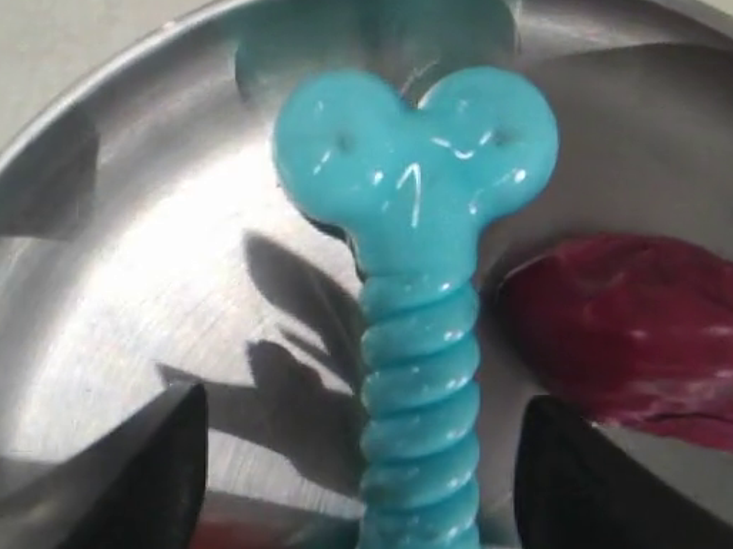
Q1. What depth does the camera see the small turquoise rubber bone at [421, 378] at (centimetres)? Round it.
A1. 14

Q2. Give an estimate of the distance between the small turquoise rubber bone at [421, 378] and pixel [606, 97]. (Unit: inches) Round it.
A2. 3

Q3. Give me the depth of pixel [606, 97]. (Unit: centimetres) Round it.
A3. 16

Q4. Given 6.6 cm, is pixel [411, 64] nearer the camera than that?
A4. No.

